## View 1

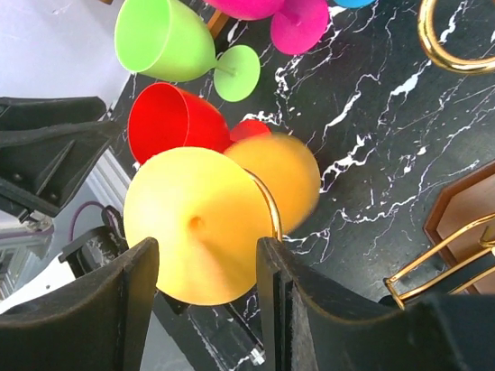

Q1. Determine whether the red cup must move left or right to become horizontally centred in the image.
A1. right

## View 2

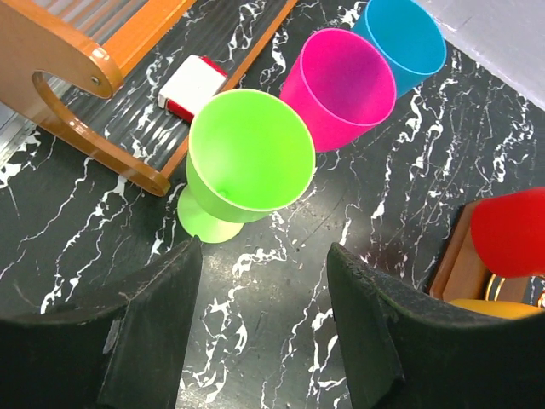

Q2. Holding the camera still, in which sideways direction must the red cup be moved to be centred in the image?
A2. left

